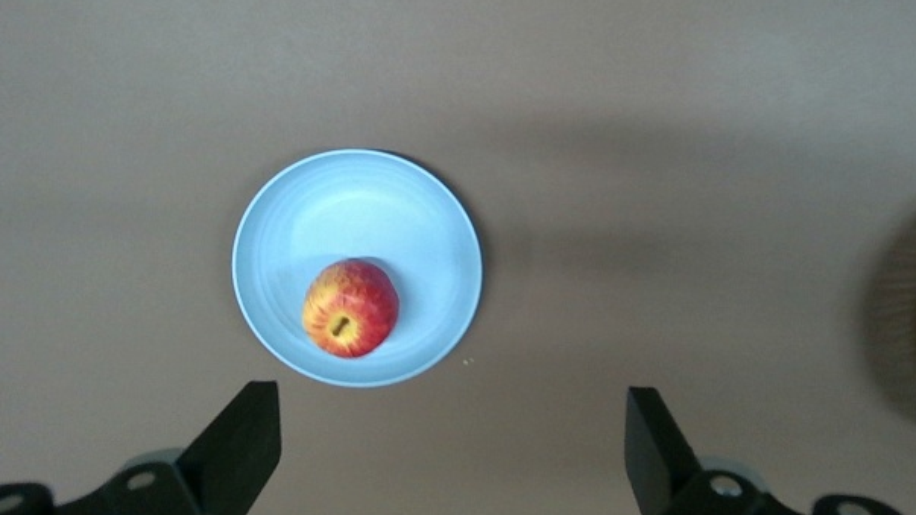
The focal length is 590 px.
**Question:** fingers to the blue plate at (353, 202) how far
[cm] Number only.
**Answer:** 33.9

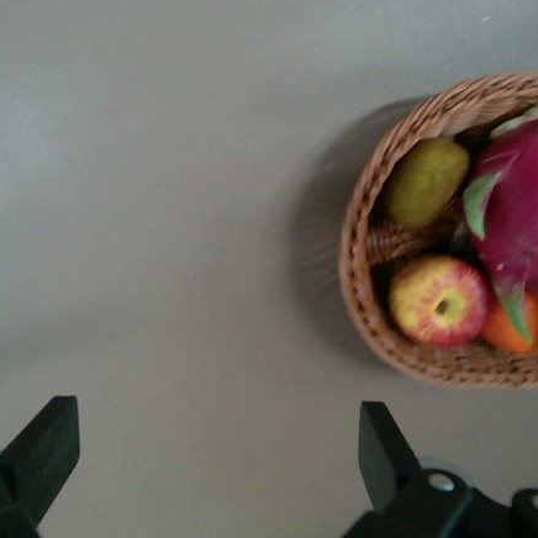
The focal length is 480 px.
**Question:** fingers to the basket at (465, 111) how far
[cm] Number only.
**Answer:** 29.2

